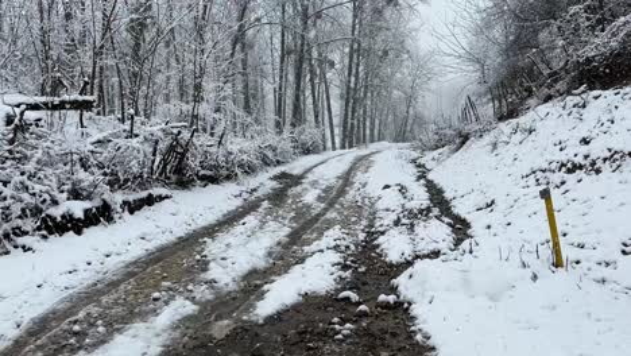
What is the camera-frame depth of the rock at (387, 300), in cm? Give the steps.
Edge pixels: (376, 299), (398, 300)
Actual span across the view ≈ 27.2 cm
Apparent span = sqrt((398 - 376)^2 + (300 - 299)^2) = 22 px
Focal length ≈ 530 px
Distance from the camera = focal length * actual span / apparent span = 530 * 27.2 / 22 = 655.3 cm
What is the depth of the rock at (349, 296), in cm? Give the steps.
Edge pixels: (337, 294), (360, 299)
Actual span across the view ≈ 30.0 cm
Apparent span = sqrt((360 - 337)^2 + (299 - 294)^2) = 24 px
Distance from the camera = focal length * actual span / apparent span = 530 * 30.0 / 24 = 662.5 cm
